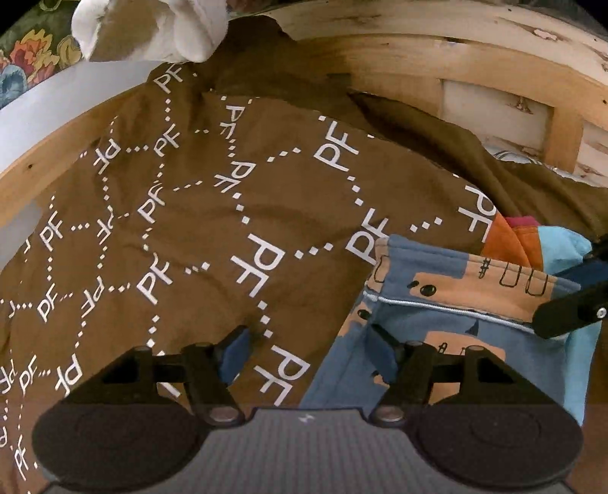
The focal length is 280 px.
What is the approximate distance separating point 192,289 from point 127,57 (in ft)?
0.80

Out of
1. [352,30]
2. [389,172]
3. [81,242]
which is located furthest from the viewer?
[352,30]

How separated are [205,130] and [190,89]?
0.176 feet

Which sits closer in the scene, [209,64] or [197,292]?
[197,292]

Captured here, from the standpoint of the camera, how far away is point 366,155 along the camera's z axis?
0.581 ft

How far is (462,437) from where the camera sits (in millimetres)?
44

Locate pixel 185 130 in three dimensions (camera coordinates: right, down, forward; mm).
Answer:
(-114, -123, 224)

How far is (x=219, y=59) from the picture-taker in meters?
0.22

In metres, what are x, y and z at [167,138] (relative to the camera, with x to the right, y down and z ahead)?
(-0.132, -0.118, 0.223)

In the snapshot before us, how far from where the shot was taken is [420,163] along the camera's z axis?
17.0 cm

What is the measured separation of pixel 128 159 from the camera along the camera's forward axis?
0.21 meters

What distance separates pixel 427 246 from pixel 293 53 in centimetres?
25.8

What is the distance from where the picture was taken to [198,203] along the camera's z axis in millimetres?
176

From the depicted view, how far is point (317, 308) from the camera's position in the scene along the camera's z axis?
158 millimetres

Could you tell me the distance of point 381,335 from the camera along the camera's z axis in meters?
0.12

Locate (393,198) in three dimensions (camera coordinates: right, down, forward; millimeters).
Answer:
(54, -41, 169)

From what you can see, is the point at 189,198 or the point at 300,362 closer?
the point at 300,362

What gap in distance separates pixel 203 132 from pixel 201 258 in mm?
131

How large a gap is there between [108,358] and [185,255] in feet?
0.28

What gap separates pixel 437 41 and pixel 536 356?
1.074 ft

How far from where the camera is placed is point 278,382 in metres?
0.15

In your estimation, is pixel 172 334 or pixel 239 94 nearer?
pixel 172 334

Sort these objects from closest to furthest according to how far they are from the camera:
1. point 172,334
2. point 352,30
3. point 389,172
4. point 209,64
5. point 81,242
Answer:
point 172,334 → point 389,172 → point 81,242 → point 209,64 → point 352,30
